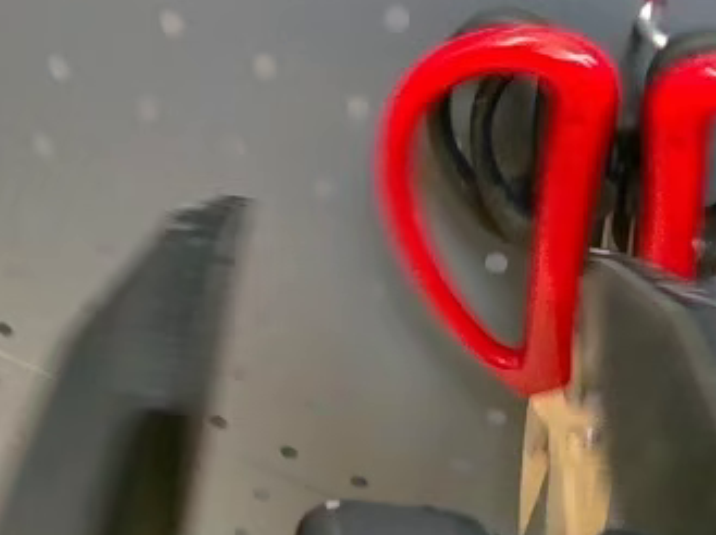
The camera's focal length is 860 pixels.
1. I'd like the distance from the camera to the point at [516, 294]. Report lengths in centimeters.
21.2
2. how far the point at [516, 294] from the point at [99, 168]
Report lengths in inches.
4.3
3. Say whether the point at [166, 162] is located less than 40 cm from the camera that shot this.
yes
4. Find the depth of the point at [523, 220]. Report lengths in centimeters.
18.0
